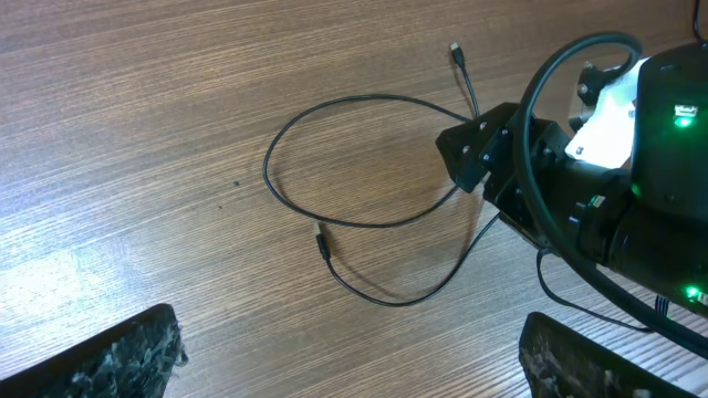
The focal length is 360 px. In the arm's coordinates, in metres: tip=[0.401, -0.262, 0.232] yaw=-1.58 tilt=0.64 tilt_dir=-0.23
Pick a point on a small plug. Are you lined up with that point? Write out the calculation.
Small plug: at (318, 230)
Where the gripper would land if lowered vertically: (311, 279)
Error right in the picture ≈ 0.005 m
Error up in the picture ≈ 0.045 m
Picture right, in the arm's axes = (cos(yaw), sin(yaw)) = (cos(-1.58), sin(-1.58)) = (-0.009, -1.000)
Picture up, in the arm's axes = (-sin(yaw), cos(yaw)) = (1.000, -0.009)
Move = error right × picture right + error up × picture up = 0.005 × (-0.009, -1.000) + 0.045 × (1.000, -0.009) = (0.045, -0.005) m
New position = tip + move = (0.401, -0.262) + (0.045, -0.005) = (0.446, -0.267) m
Length of the move = √(0.045² + (-0.005)²) = 0.045 m
Lined up (within 0.02 m)? 0.045 ≥ 0.02, so no
